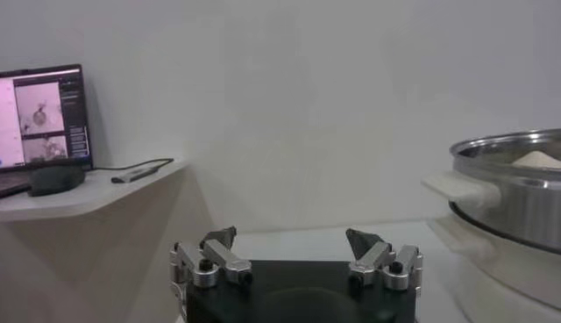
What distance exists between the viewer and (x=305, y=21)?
641 mm

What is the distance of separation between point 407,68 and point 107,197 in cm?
63.8

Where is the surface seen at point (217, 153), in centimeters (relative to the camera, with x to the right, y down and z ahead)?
(-15.7, -2.3, 70.9)

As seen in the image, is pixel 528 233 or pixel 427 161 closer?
pixel 528 233

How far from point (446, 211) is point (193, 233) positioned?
24.67 inches

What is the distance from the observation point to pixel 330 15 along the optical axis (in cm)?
63.5

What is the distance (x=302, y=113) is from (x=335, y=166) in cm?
14.6

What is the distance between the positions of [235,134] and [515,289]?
22.48 inches

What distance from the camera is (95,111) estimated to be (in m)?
0.719

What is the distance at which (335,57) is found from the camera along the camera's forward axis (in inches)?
25.53

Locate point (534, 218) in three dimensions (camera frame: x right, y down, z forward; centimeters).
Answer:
(23.0, 5.1, 26.0)

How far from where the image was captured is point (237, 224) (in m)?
0.735

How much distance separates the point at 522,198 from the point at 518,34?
0.540 meters

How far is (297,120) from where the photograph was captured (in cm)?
67.8

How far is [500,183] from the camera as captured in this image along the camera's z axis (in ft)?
0.925

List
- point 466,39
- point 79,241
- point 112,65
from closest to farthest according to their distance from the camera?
1. point 466,39
2. point 112,65
3. point 79,241

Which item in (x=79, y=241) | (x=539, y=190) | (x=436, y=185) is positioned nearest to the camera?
(x=539, y=190)

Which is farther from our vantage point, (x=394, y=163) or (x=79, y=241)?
(x=79, y=241)

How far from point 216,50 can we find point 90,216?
550 millimetres

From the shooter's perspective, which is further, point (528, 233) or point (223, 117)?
point (223, 117)

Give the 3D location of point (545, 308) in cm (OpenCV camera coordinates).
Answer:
(25.0, 13.8, 27.1)

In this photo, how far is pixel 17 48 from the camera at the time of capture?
2.342 ft

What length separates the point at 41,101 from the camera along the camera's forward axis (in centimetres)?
69.9
